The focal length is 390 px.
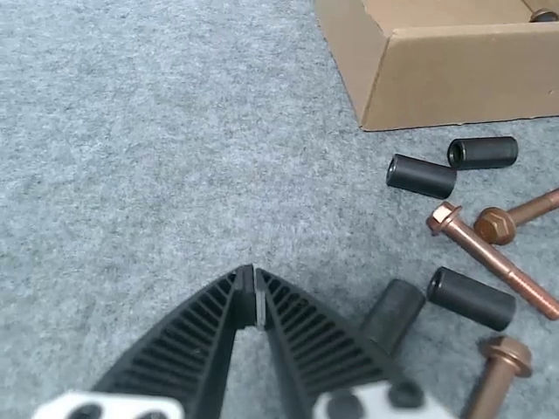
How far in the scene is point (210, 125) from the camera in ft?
0.813

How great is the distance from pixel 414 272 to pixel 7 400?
0.190 metres

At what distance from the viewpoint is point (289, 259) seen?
0.658 ft

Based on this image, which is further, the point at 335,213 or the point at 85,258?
the point at 335,213

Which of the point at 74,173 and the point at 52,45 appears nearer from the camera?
the point at 74,173

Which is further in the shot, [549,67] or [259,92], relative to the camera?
[259,92]

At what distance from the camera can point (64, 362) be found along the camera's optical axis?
16.9cm

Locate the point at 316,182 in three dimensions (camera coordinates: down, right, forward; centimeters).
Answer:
(-1.6, 2.2, 22.8)

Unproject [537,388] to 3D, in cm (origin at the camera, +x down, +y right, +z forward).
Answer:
(7.9, 11.5, 17.3)

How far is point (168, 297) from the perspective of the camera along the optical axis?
0.187m

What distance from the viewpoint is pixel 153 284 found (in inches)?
7.49

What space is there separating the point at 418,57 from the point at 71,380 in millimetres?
225

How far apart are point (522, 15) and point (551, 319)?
270 mm

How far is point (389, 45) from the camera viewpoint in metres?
0.200

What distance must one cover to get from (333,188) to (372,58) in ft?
0.244

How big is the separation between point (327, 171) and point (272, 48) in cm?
11.9

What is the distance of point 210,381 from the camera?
8.3 cm

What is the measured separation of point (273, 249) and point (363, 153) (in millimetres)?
87

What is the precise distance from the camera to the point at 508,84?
0.230 metres

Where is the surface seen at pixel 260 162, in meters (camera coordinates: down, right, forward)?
(-0.028, -0.010, 0.234)

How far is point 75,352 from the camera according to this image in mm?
172

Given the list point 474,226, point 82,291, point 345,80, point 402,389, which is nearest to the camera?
point 402,389

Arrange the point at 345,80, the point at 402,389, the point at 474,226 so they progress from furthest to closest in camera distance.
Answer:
the point at 345,80 > the point at 474,226 > the point at 402,389
